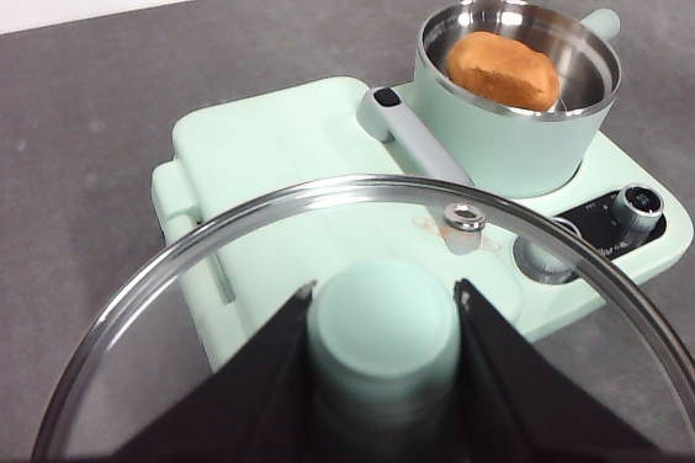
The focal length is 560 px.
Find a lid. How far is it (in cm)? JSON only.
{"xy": [213, 265], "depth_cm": 18.0}
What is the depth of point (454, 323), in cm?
9.9
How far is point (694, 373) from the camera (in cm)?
14.5
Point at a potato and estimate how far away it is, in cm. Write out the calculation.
Location: (502, 72)
Edge pixels: (449, 52), (560, 89)
Apparent size = √((560 − 449)² + (89 − 52)²) = 117 px
Actual size ≈ 9.0 cm
Depth = focal length × actual size ÷ apparent size = 560 × 9.0 ÷ 117 = 43.1 cm
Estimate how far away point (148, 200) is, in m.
0.479
